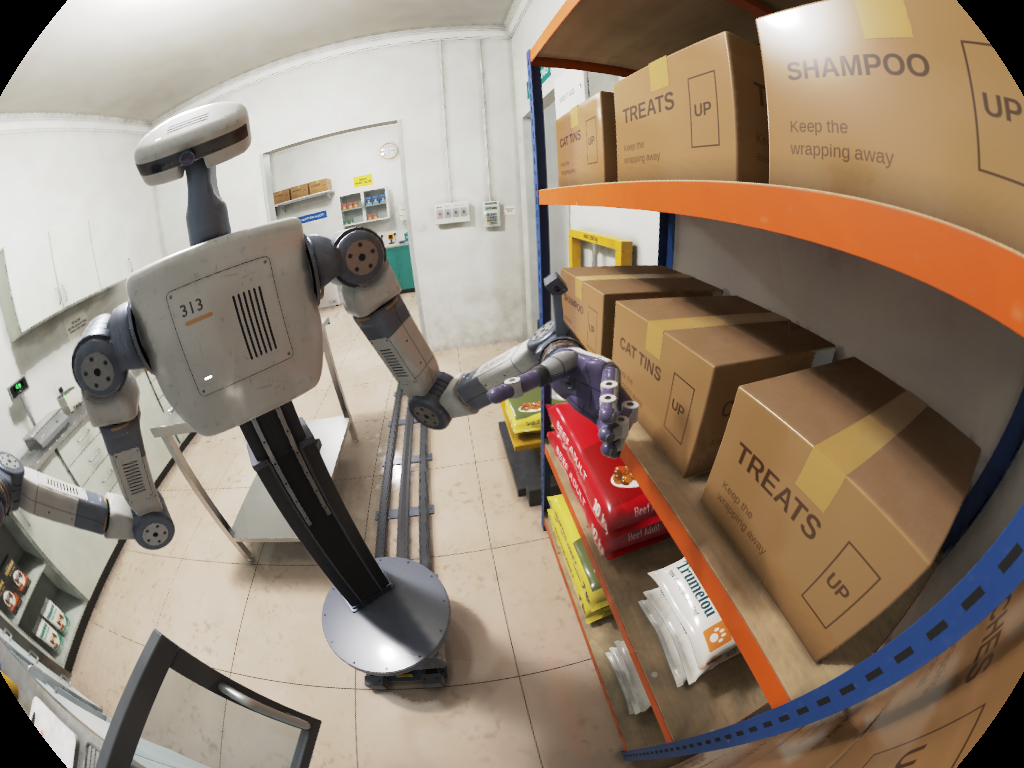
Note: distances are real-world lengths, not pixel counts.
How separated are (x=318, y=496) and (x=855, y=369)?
1120mm

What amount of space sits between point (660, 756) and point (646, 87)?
1.27 meters

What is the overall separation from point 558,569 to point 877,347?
1346 millimetres

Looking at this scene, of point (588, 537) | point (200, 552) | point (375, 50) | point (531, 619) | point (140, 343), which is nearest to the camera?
point (140, 343)

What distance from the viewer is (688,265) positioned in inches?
37.34

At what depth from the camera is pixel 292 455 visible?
67.4 centimetres

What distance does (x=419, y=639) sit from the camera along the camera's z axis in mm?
856

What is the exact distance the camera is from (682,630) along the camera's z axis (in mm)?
516

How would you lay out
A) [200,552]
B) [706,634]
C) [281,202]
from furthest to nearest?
[281,202] > [200,552] > [706,634]

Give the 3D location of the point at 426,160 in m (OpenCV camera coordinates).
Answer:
(-0.722, -1.888, 2.522)

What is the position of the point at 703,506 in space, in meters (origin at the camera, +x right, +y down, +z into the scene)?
(0.280, 0.179, 0.445)

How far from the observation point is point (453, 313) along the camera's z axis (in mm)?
3236

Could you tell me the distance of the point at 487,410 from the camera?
7.966 ft

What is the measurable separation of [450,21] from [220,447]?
3919 mm

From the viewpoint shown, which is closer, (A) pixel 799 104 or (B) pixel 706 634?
(A) pixel 799 104

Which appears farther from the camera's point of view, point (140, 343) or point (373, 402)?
point (373, 402)

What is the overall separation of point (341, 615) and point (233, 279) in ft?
3.54

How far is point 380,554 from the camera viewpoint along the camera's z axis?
1373mm

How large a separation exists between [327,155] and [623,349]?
21.116ft

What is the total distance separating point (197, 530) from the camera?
1.39 metres

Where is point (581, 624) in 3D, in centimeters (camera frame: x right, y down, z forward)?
(24.3, 84.0, 102.4)

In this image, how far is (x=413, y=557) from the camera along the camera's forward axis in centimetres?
140.8
